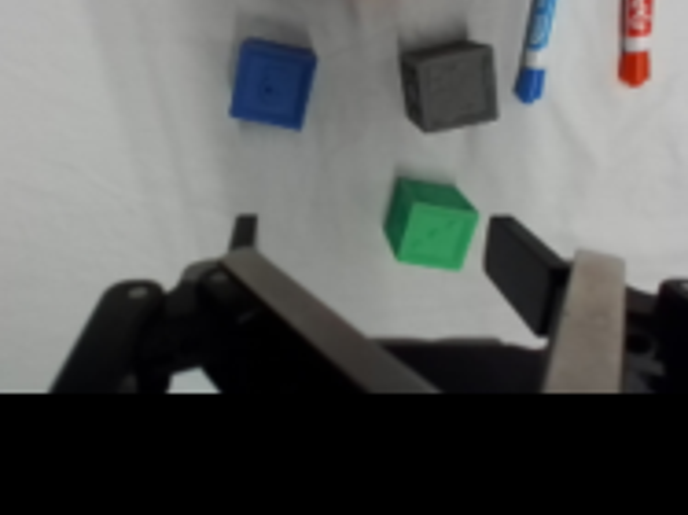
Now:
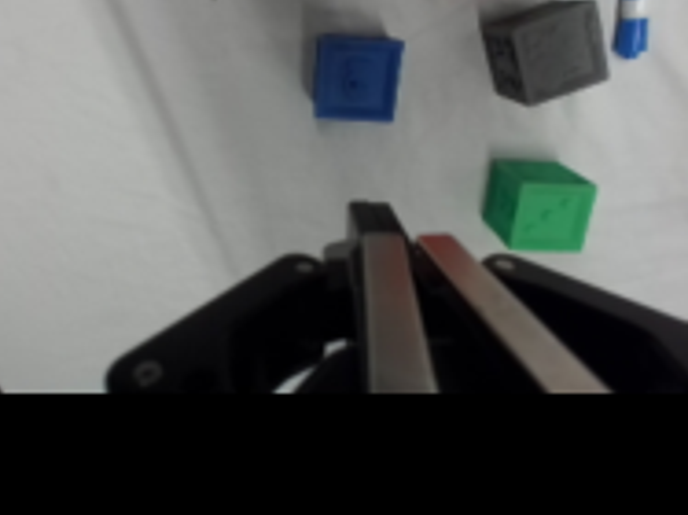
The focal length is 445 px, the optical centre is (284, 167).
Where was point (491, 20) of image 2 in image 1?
[408, 50]
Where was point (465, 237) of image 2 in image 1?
[366, 245]
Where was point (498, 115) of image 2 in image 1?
[407, 138]
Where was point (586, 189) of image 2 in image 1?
[470, 215]
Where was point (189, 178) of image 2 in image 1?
[111, 157]
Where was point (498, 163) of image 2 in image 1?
[402, 181]
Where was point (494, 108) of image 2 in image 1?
[404, 130]
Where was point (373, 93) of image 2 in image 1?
[285, 101]
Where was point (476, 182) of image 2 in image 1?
[381, 196]
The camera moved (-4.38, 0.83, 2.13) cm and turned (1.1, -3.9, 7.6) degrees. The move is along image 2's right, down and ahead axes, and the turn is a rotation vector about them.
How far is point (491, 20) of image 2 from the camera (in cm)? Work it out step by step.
Match in image 1: (408, 50)
Lens distortion: small
Without the rotation = (408, 50) rotated by (-1.1, 3.9, -7.6) degrees = (424, 39)
Parallax in x = 424 - 491 = -67 px
Pixels from centre = 424 - 284 = 140 px
Depth = (focal length × move right - pixels from centre × move ahead) / parallax = (445 × (-4.38) - 140 × 2.13) / (-67) = (-1949.1 - 298.2) / (-67) = -2247.3 / (-67) = 33.5 cm
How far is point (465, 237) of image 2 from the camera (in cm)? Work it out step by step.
Match in image 1: (366, 245)
Lens distortion: small
Without the rotation = (366, 245) rotated by (-1.1, 3.9, -7.6) degrees = (408, 241)
Parallax in x = 408 - 465 = -57 px
Pixels from centre = 408 - 284 = 124 px
Depth = (focal length × move right - pixels from centre × move ahead) / parallax = (445 × (-4.38) - 124 × 2.13) / (-57) = (-1949.1 - 264.12) / (-57) = -2213.22 / (-57) = 38.8 cm
